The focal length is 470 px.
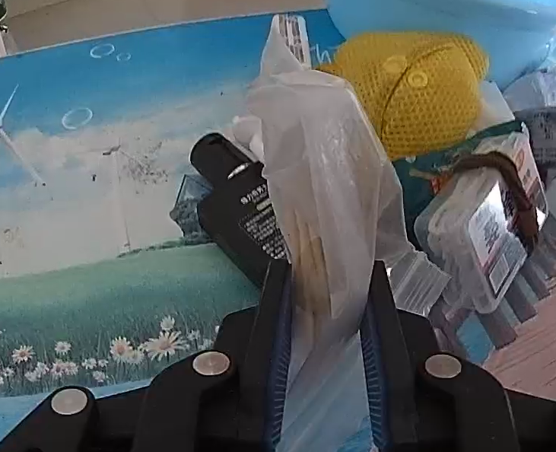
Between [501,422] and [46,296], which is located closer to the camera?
[501,422]

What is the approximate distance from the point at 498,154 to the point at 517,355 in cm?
9.4

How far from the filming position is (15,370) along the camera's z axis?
0.177 m

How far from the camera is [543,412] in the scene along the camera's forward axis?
68 mm

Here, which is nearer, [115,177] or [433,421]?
[433,421]

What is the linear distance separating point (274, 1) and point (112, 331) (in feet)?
4.898

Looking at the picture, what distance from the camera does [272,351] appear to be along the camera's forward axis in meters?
0.085

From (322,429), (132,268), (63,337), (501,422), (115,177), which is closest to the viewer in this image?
(501,422)

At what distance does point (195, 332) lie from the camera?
0.643 ft

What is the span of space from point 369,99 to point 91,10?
1474 mm

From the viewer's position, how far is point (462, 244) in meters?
0.182

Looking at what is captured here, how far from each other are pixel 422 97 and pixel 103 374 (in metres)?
0.195

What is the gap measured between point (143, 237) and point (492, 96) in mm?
228

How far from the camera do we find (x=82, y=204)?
0.771 feet

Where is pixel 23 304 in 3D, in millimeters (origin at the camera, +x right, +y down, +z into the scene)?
(-120, 41, 197)

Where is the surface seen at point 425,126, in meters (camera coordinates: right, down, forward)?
(0.073, -0.048, 0.219)

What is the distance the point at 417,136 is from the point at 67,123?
0.212 m

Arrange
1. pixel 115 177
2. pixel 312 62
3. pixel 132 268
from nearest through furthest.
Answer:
pixel 132 268 → pixel 115 177 → pixel 312 62

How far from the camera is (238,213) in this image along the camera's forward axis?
0.681 ft

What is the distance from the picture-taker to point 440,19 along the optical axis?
0.246 meters

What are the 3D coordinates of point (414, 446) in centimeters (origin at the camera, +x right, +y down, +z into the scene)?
(2.0, 3.6, 6.6)

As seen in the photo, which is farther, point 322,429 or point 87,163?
point 87,163

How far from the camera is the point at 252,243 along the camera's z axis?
20.0 centimetres
